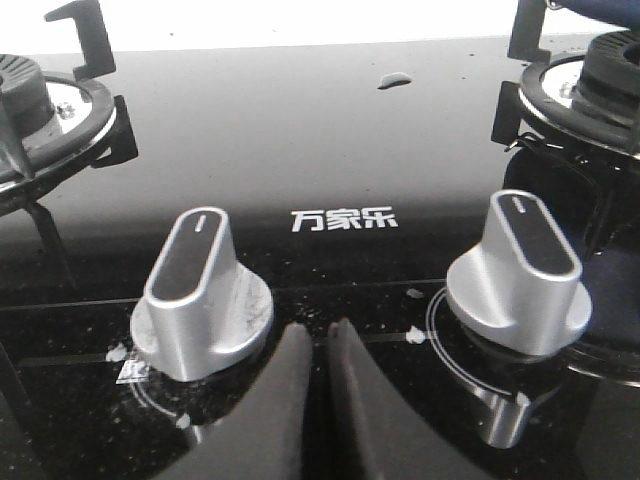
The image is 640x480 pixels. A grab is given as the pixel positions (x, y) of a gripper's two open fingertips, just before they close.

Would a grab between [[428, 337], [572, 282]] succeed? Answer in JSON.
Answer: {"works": true}

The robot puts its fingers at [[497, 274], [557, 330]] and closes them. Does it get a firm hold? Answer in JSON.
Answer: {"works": false, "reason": "too_narrow"}

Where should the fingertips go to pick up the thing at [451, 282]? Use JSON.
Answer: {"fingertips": [[407, 290], [620, 316]]}

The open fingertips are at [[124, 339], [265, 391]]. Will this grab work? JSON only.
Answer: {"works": true}

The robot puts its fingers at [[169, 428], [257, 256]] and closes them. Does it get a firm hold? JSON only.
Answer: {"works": true}

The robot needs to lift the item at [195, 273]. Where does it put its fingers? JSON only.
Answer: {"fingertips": [[100, 360], [305, 304]]}

